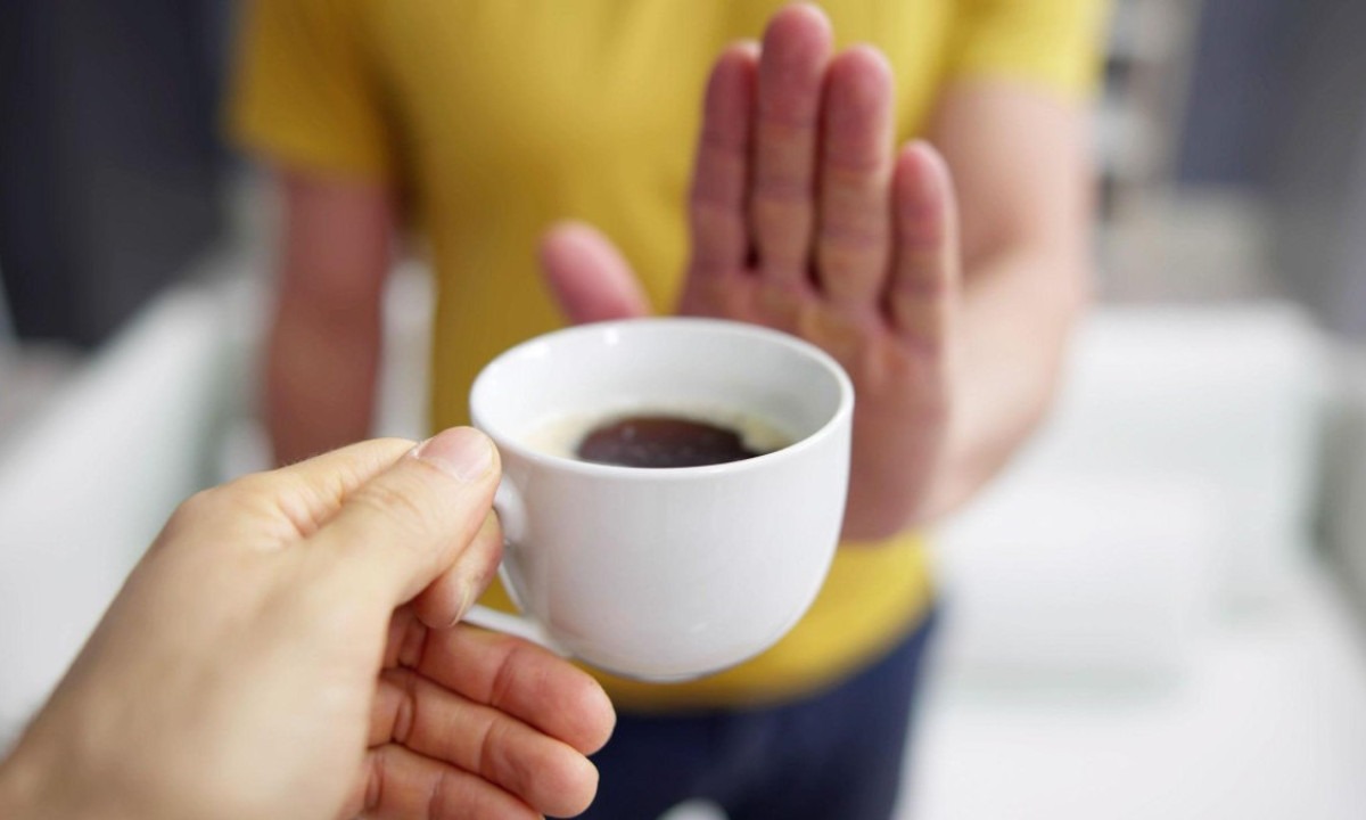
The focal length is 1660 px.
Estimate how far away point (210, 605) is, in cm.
30.2
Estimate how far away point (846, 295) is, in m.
0.40
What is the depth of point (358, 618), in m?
0.31
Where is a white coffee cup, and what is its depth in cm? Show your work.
Position in the image: (669, 521)
Edges: (492, 628), (836, 365)
Apparent span = sqrt((836 - 492)**2 + (628 - 365)**2) = 433 px
Physical span ~ 9.2 cm
Depth = focal length * physical span / apparent span = 1660 * 9.2 / 433 = 35.3 cm
